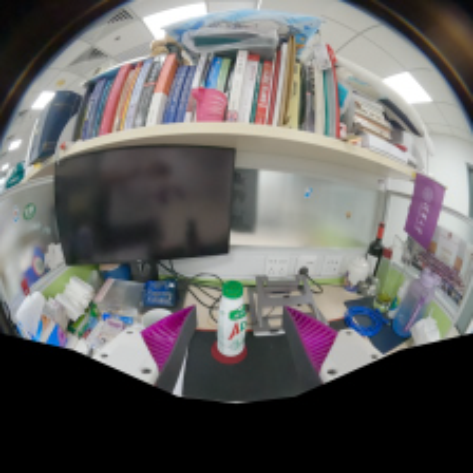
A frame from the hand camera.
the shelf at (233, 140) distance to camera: 362 millimetres
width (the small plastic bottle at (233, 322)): 54 millimetres
